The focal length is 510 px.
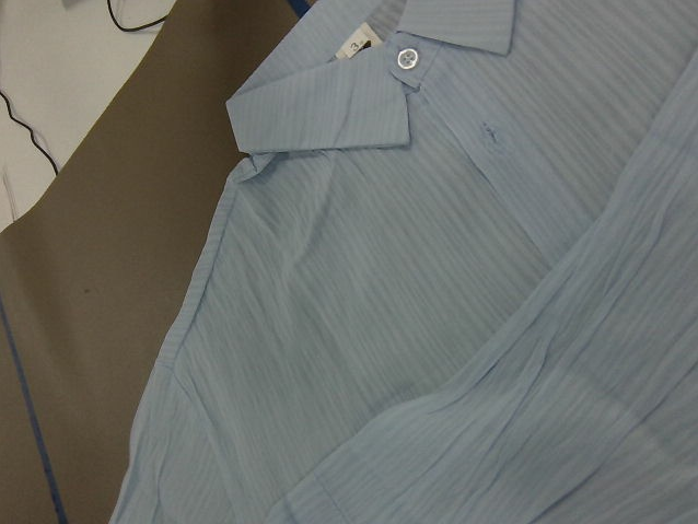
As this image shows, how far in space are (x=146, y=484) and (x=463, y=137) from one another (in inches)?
12.43

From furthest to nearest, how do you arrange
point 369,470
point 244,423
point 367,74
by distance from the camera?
point 244,423, point 367,74, point 369,470

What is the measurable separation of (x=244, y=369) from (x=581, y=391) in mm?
197

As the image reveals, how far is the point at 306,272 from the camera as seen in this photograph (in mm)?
302

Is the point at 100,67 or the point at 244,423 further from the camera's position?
the point at 100,67

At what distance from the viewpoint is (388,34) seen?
0.288 meters

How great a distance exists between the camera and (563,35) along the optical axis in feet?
0.781

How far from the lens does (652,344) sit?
206mm

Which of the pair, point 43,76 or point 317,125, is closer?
point 317,125

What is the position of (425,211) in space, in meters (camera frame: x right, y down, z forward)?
(0.040, -0.027, 0.267)

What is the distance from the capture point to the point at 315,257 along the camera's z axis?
0.301 meters

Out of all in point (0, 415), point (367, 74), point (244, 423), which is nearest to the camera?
point (367, 74)

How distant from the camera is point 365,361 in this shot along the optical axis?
10.91 inches

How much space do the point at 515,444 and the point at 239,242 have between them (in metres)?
0.205

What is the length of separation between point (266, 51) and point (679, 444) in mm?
314

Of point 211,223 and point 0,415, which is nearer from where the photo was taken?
point 211,223

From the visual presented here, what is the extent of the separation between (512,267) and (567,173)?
50mm

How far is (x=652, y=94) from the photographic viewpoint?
0.710ft

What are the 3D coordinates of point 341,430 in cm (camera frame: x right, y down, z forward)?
(-0.4, 9.4, 28.1)

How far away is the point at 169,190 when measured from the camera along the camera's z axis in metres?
0.375

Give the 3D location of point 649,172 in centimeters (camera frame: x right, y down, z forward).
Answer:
(12.7, -3.8, 21.4)

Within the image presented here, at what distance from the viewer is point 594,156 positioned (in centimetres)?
22.7

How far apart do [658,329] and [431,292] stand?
101 millimetres
